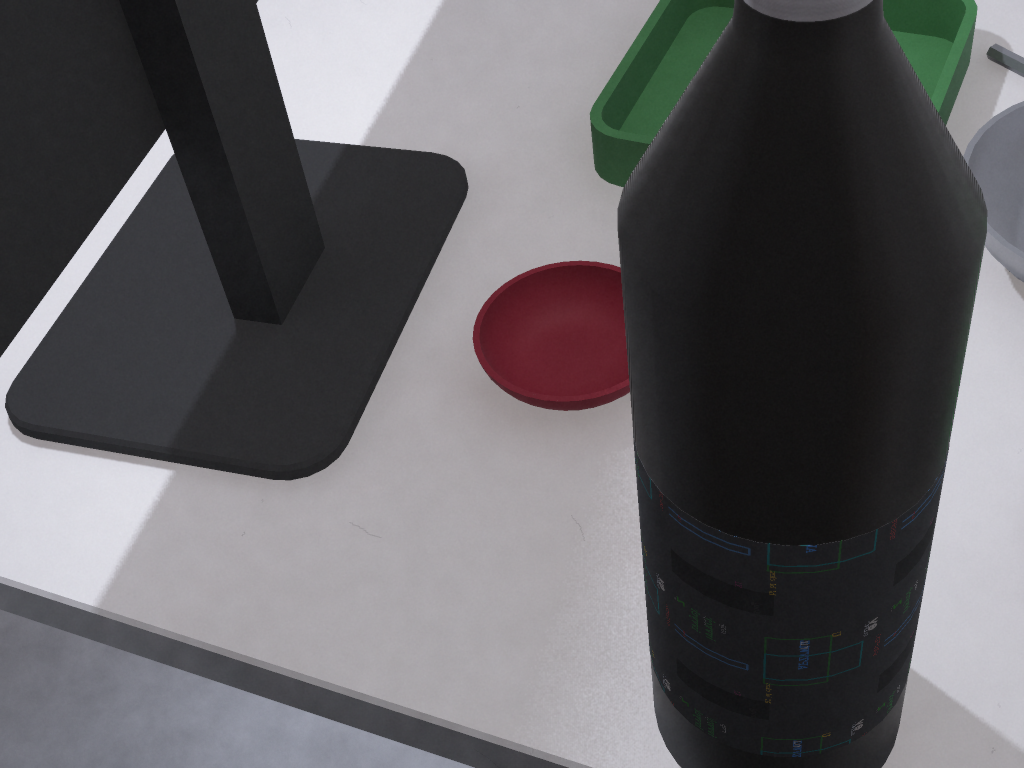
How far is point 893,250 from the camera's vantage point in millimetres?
307

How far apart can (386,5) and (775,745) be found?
56.2cm

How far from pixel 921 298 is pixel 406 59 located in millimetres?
553

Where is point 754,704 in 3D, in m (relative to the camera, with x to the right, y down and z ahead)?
(0.074, 0.098, 0.431)

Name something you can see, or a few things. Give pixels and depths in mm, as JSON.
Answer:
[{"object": "bowl", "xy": [557, 336], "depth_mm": 643}]

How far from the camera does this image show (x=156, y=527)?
598 mm

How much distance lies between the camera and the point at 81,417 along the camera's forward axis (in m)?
0.634

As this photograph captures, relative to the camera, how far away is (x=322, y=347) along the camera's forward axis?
647mm

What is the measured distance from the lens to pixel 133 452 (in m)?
0.623

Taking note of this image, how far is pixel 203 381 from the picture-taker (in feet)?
2.101

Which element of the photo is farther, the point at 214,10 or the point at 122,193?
the point at 122,193

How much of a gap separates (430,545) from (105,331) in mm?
209

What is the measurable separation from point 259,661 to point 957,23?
496 millimetres

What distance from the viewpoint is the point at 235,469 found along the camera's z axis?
609 mm

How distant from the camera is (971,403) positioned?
1.947 ft

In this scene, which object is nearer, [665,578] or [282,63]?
[665,578]

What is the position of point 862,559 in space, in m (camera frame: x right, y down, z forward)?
(0.094, 0.047, 0.376)
